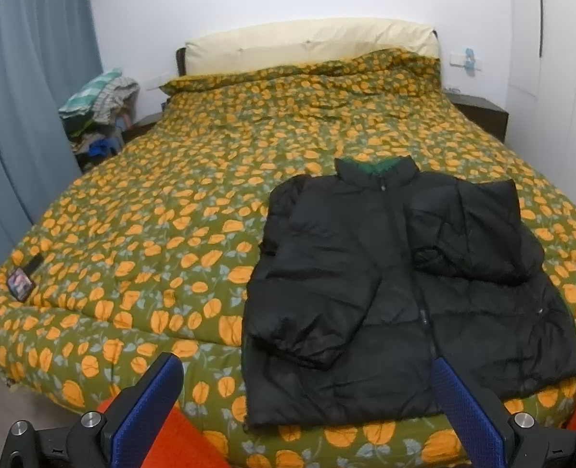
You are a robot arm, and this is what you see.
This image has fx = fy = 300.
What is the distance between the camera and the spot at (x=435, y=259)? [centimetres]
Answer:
I'd estimate 41.0 centimetres.
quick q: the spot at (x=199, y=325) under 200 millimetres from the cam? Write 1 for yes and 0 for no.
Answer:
0
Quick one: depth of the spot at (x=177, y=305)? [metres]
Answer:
0.465 metres from the camera.
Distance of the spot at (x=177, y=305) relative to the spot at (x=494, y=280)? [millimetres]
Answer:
~521 millimetres
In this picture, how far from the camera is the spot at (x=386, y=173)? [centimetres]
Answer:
Maybe 68.3 centimetres.
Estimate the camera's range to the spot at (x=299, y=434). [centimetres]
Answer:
28.4 centimetres.
